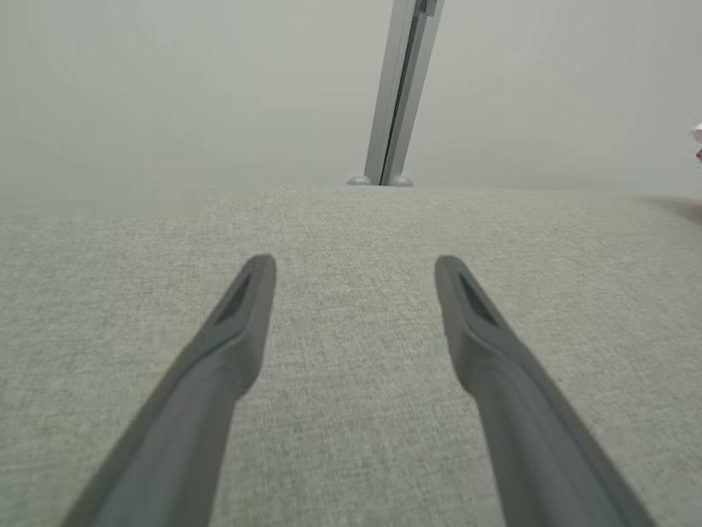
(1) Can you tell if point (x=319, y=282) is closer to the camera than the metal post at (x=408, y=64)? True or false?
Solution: true
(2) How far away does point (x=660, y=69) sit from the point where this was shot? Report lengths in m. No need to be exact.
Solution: approximately 0.63 metres
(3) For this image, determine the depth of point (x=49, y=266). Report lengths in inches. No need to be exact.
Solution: approximately 8 inches
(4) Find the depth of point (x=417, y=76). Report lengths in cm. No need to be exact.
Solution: approximately 57 centimetres
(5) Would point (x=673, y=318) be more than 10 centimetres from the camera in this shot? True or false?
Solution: true
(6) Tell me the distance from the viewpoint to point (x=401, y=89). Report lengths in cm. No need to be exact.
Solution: approximately 59 centimetres
